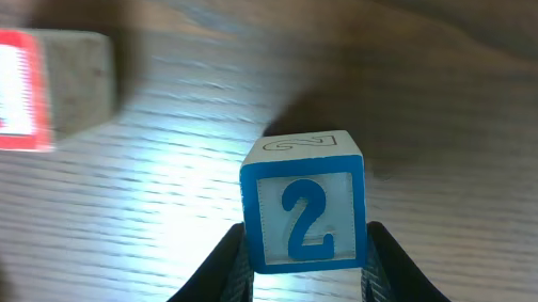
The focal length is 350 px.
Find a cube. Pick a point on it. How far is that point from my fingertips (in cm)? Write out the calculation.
Where the fingertips would meet: at (301, 251), depth ≈ 9.5 cm
Cube: at (301, 175), depth ≈ 8.1 cm
Ahead = object depth - fingertip depth = 8.1 - 9.5 = -1.4 cm
Right of the fingertips ≈ 0.0 cm
Down from the fingertips ≈ -2.3 cm
Distance = √(ahead² + right² + down²) = √((-1.4)² + 0.0² + (-2.3)²) = 2.7 cm
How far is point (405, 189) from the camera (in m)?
0.116
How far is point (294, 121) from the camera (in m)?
0.112
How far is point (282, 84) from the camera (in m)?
0.110
